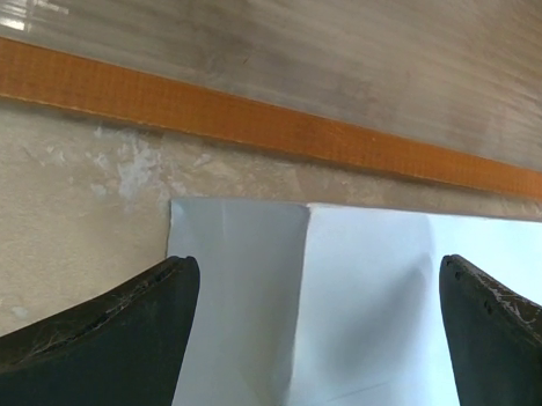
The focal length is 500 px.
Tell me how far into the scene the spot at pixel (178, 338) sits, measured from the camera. roughly 136 mm
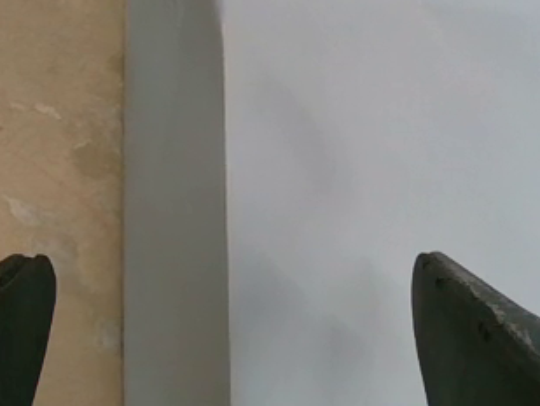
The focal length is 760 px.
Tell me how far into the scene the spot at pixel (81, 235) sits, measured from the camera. roughly 266 mm
